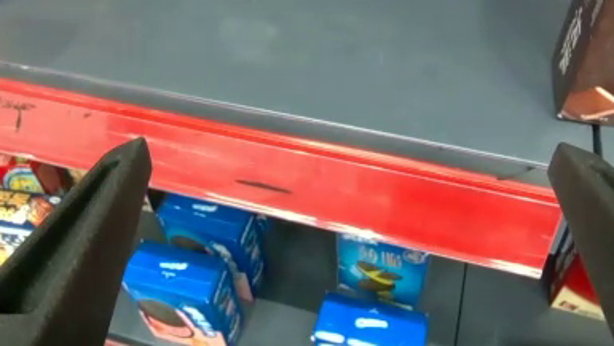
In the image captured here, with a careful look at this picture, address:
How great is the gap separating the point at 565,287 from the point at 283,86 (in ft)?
1.481

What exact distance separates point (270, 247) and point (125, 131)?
406 mm

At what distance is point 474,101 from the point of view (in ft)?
0.761

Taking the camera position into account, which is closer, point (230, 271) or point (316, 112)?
point (316, 112)

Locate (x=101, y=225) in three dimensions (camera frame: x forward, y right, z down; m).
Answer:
(0.093, -0.036, 0.009)

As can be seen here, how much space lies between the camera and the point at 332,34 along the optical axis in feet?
0.885

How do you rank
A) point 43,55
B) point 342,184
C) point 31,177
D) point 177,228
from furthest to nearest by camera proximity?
point 31,177 → point 177,228 → point 43,55 → point 342,184

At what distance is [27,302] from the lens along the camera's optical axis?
79mm

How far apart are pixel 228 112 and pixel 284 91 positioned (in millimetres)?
28

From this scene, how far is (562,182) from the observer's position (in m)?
0.116

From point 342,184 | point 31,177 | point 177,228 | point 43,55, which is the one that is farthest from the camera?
point 31,177

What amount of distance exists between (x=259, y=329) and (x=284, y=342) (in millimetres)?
33

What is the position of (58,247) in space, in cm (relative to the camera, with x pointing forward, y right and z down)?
(8.8, -4.2, 1.3)

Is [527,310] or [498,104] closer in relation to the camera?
[498,104]

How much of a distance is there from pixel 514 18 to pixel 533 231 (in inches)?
4.77

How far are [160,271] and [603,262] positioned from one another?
449 mm

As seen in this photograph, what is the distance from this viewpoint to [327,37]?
0.269m

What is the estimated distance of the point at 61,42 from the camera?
279mm

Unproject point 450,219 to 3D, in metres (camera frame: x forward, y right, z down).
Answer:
(0.222, 0.062, 0.020)

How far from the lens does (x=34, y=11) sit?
0.298m

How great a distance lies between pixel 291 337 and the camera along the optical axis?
0.570 metres

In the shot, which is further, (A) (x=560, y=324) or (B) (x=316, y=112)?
(A) (x=560, y=324)

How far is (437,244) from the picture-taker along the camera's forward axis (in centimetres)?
23.0
